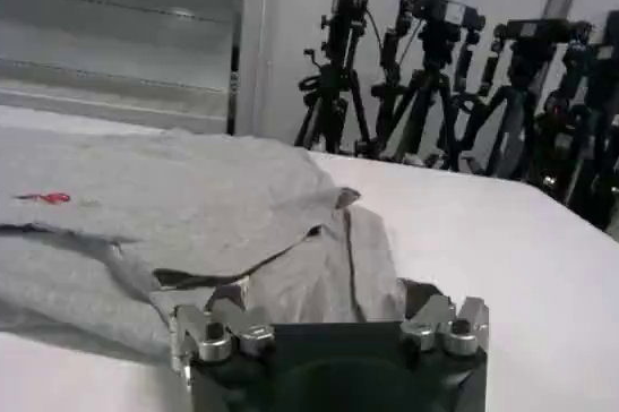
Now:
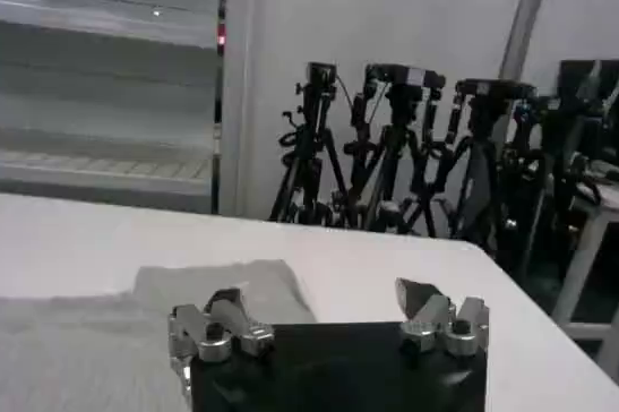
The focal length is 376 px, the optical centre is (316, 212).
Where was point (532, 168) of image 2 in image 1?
[571, 127]
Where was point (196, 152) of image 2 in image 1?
[208, 93]
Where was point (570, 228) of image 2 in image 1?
[613, 189]
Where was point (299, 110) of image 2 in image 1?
[323, 47]
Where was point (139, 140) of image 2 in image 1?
[148, 79]
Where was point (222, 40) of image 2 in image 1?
out of view
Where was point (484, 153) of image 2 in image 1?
[522, 105]
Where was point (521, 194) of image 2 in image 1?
[557, 154]
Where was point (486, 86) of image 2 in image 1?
[532, 26]
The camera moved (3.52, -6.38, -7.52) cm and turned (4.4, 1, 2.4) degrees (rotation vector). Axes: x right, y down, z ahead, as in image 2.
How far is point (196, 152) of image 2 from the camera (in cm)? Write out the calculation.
In image 1: (208, 93)
Lens distortion: small
With the camera's turn undone = (208, 93) rotated by (-4.4, -1, -2.4) degrees = (199, 128)
Parallax in y = 128 - 152 = -24 px
Pixels from centre = 128 - 212 = -84 px
Depth = (focal length * move down - pixels from centre * move ahead) / parallax = (376 * (-6.38) - (-84) * (-7.52)) / (-24) = (-2398.88 - 631.68) / (-24) = -3030.56 / (-24) = 126.3 cm
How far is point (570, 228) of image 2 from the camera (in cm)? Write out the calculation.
In image 1: (613, 189)
Lens distortion: small
With the camera's turn undone = (613, 189) rotated by (-4.4, -1, -2.4) degrees = (601, 206)
Parallax in x = 601 - 570 = 31 px
Pixels from centre = 601 - 316 = 285 px
Depth = (focal length * move right - pixels from centre * move ahead) / parallax = (376 * 3.52 - 285 * (-7.52)) / 31 = (1323.52 - (-2143.2)) / 31 = 3466.72 / 31 = 111.8 cm
